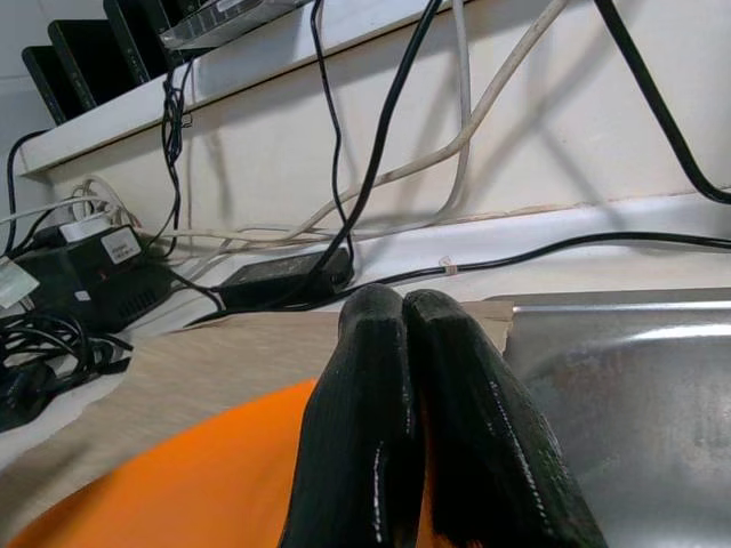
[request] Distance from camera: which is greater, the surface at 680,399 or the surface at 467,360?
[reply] The surface at 680,399
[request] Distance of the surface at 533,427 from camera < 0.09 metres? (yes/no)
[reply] Yes
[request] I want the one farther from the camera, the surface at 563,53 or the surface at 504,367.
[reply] The surface at 563,53
